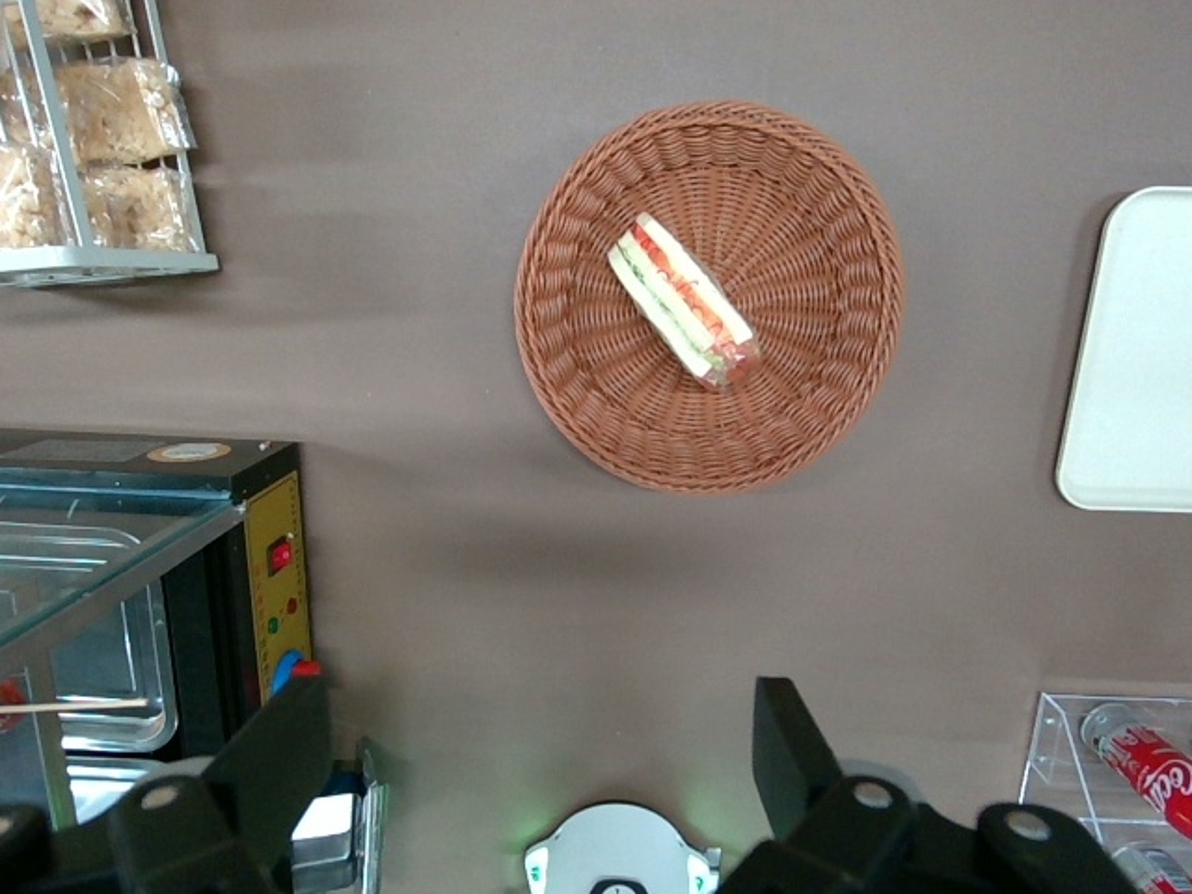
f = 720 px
1. Width across the sandwich at 684,300, please.
5.2cm
2. Which one is deeper in the image, the sandwich at 684,300 or the tray at 1135,356?
The tray
3. At what distance from the camera does the basket at 820,373 appear?
59.4cm
4. Let me know whether the basket at 820,373 exceeds 56cm in width.
No
